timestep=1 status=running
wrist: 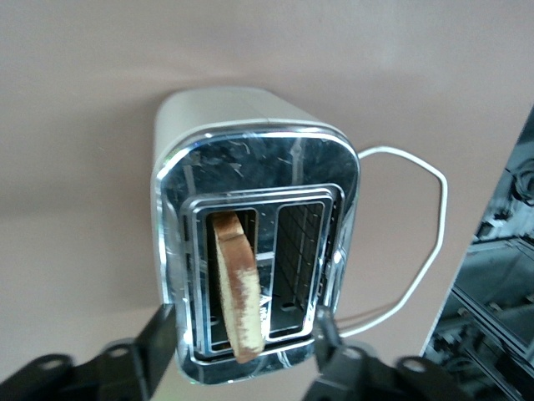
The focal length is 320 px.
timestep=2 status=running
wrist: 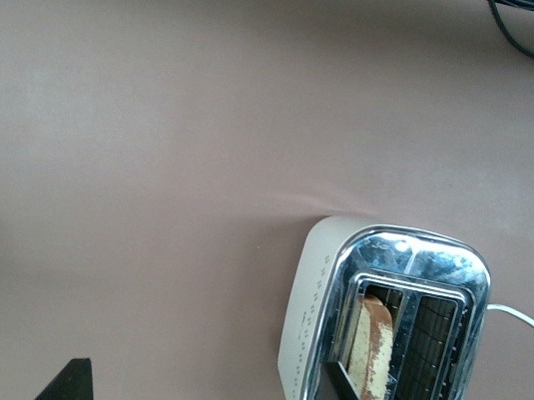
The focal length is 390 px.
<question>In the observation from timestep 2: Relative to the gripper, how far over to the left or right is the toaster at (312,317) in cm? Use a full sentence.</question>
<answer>Lining my fingers up with the toaster at (312,317) takes a sideways move of 9.0 centimetres right.</answer>
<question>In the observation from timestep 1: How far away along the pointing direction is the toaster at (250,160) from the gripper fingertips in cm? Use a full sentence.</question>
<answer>Looking down the gripper's axis, the fingertips are behind the toaster at (250,160) by 5.1 centimetres.</answer>
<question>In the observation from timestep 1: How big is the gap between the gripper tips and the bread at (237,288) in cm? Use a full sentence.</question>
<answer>The separation between the fingertips and the bread at (237,288) measures 4.9 centimetres.</answer>
